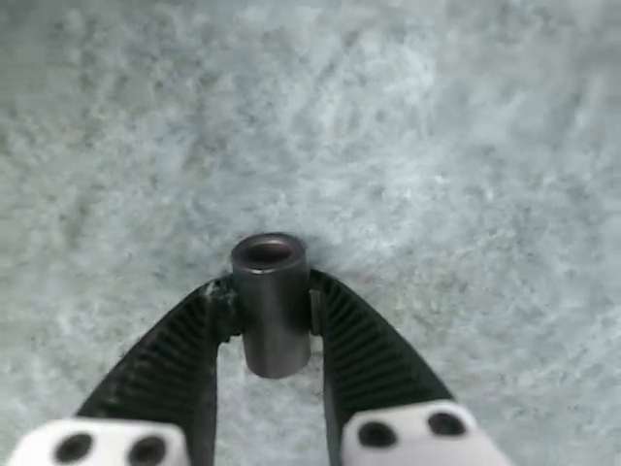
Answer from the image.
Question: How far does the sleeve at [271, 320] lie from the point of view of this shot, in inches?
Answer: ~4.2 in

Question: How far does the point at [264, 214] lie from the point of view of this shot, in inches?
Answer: ~4.3 in

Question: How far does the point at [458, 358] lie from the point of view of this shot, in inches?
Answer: ~5.2 in

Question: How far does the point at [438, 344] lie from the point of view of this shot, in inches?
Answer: ~5.1 in

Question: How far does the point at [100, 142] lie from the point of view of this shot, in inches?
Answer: ~3.8 in

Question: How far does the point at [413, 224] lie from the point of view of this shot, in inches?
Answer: ~4.5 in

